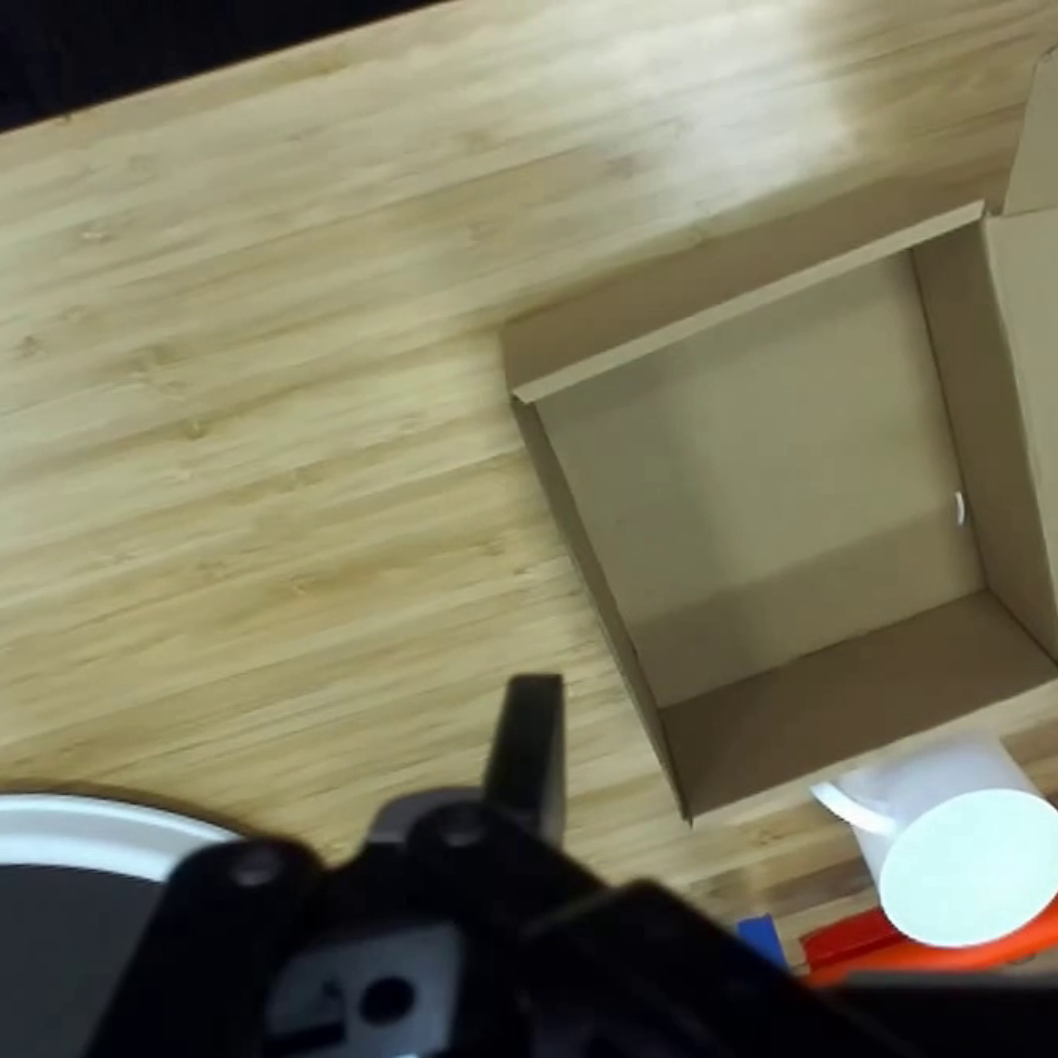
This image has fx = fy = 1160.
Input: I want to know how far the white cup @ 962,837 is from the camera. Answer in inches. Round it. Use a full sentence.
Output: Relative to the camera, the white cup @ 962,837 sits at a depth of 16in.
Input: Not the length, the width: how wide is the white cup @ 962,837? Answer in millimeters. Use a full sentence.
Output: Edge to edge, the white cup @ 962,837 spans 66mm.
